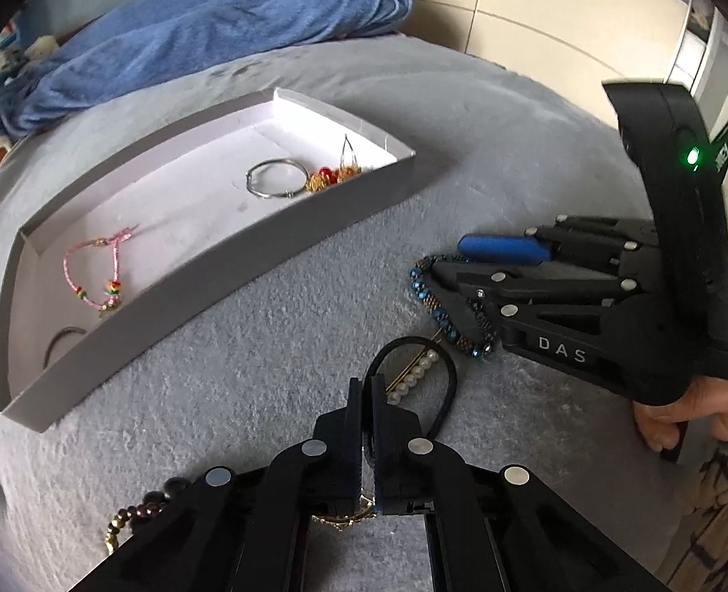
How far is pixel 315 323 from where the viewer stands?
0.148 metres

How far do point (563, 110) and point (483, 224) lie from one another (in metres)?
0.507

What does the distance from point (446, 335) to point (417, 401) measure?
0.121 feet

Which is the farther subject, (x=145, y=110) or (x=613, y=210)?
(x=145, y=110)

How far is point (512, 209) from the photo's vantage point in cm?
21.8

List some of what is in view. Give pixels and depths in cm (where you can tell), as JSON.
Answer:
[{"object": "silver ring bangle", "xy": [274, 179]}, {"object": "pink cord bracelet", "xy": [94, 270]}, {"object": "pearl hairpin", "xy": [417, 373], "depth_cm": 13.5}, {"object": "black hair tie", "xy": [446, 381]}, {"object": "dark beaded bracelet", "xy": [136, 508]}]

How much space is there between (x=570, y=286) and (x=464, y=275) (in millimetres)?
55

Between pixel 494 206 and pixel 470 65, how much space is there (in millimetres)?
620

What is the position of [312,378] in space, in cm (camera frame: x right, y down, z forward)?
(-2.3, 3.6, 13.2)

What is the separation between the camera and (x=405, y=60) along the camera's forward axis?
1.720 feet

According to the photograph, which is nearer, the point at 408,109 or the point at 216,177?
the point at 216,177

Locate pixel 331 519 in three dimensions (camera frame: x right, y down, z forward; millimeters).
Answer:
(-13, 85, 95)

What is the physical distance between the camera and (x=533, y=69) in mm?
905

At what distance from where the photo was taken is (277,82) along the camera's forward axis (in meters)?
0.378

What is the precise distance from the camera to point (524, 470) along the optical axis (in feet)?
0.205

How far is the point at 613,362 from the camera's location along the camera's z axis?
0.076 meters

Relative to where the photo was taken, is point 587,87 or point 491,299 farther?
point 587,87

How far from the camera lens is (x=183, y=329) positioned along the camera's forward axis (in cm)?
13.9
